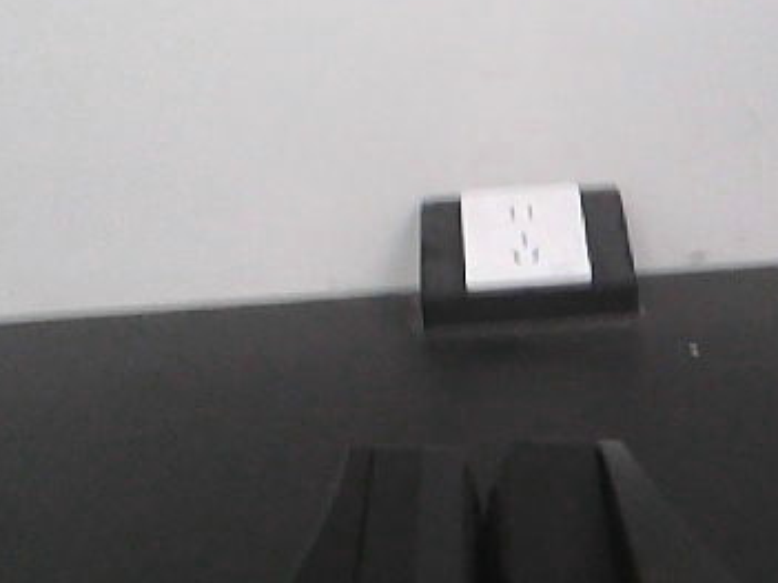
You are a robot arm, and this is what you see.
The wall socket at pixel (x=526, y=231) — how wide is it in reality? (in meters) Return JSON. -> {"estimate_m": 0.083}
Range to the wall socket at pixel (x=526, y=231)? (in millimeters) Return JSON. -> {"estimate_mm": 745}
